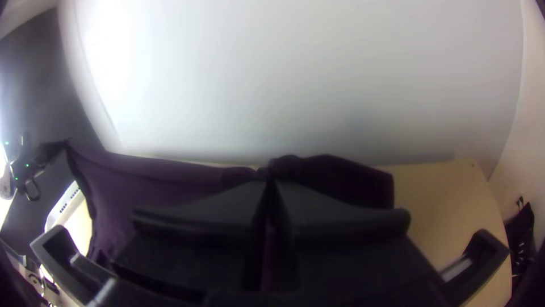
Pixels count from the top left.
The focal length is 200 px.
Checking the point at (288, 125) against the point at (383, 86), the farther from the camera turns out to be the point at (288, 125).
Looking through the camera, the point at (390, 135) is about 44 cm away.
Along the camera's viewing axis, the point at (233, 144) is 61 cm out.
